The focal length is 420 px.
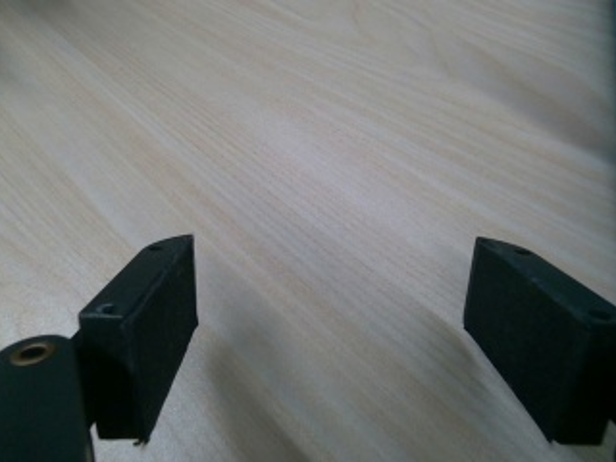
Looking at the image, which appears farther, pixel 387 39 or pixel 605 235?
pixel 387 39

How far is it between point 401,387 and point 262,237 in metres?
0.057

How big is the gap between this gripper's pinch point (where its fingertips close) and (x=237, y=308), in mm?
28

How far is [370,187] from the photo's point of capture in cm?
13.7

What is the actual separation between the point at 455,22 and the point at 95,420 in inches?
7.64

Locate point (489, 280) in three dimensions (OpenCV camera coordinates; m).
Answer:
(0.037, 0.010, 0.086)

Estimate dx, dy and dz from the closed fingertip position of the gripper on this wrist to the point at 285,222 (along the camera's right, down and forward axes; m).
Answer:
(-0.011, -0.009, 0.018)

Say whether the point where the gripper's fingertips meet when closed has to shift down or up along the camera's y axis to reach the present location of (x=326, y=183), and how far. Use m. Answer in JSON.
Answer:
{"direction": "up", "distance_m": 0.022}

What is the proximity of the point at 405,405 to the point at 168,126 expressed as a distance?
124 millimetres

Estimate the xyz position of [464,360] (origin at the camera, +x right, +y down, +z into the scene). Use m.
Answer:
(0.039, 0.033, 0.107)

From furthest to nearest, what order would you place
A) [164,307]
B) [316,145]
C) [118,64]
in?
[118,64], [316,145], [164,307]

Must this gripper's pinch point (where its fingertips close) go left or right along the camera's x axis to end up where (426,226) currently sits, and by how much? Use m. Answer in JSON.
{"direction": "right", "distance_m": 0.032}

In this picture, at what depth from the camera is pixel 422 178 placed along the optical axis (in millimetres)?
138

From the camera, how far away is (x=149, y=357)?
0.068 metres

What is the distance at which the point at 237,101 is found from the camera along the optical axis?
162 mm

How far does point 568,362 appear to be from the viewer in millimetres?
67

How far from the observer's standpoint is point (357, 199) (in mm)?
135

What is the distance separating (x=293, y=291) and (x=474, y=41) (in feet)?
0.434

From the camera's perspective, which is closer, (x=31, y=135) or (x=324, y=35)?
(x=31, y=135)

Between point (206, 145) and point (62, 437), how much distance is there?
118 mm

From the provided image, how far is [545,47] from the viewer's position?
0.170 m

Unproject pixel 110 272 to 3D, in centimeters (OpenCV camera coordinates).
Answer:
(-6.0, 1.3, 12.3)

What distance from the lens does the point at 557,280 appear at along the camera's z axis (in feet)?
0.244

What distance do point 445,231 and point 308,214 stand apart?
4.2 cm

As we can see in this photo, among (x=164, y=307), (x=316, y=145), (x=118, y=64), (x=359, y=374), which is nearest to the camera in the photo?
(x=164, y=307)

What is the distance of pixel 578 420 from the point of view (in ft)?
0.223
